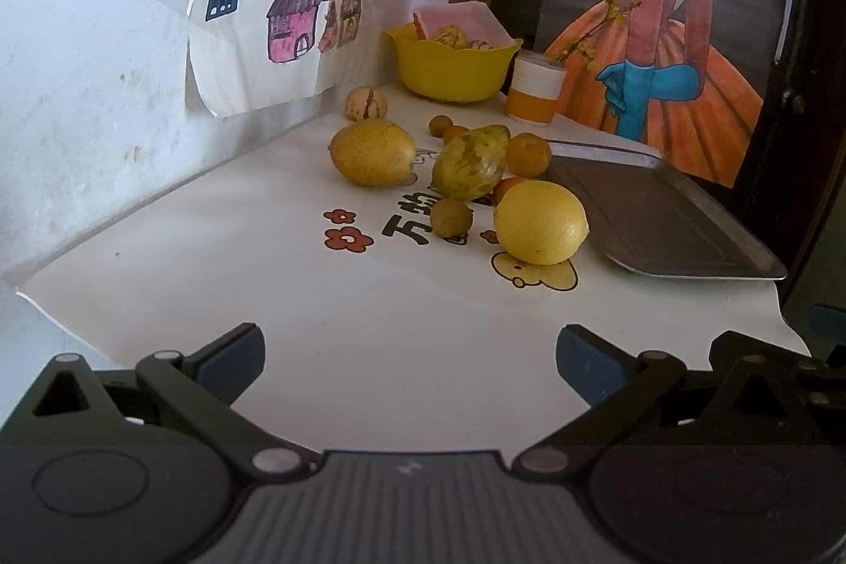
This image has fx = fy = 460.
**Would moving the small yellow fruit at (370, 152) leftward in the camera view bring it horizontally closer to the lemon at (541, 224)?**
no

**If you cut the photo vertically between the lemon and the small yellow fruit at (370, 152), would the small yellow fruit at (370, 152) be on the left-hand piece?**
yes

